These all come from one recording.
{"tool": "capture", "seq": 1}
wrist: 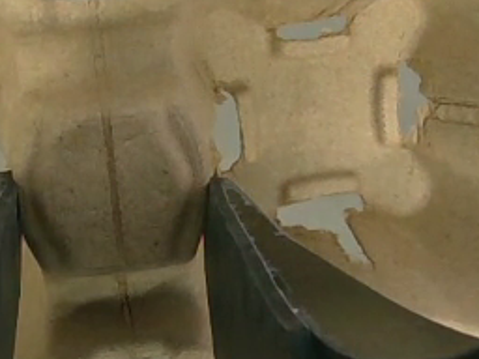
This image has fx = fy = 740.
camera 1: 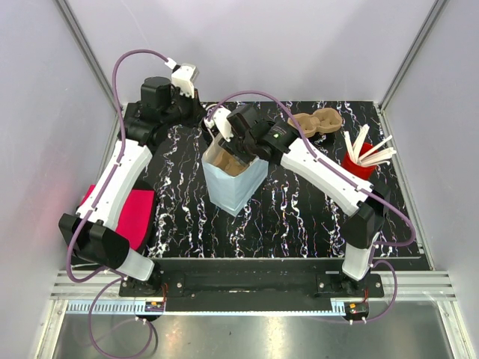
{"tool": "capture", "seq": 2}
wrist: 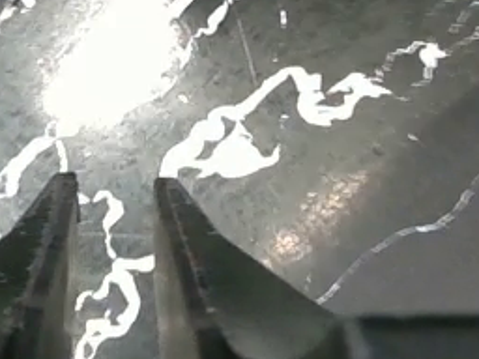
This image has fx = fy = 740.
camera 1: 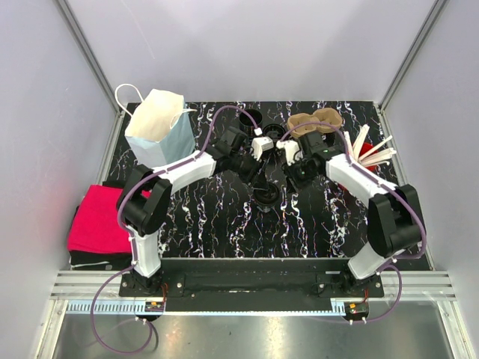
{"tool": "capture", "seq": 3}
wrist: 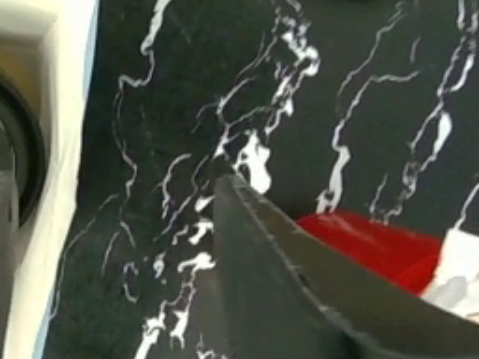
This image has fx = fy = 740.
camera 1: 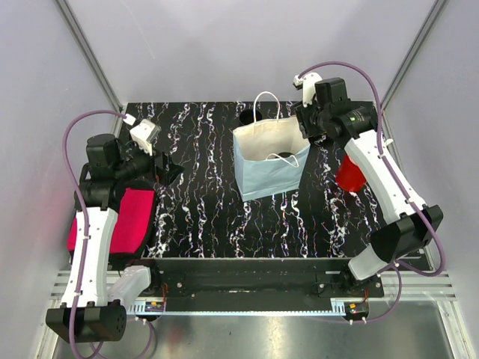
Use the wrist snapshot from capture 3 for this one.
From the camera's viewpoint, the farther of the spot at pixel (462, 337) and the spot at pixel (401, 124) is the spot at pixel (401, 124).
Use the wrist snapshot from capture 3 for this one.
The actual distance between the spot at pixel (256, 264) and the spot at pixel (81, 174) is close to 330 mm.
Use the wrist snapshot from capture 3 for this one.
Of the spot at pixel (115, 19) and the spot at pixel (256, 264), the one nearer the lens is the spot at pixel (256, 264).
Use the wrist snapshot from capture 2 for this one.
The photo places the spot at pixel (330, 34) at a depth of 200 mm.
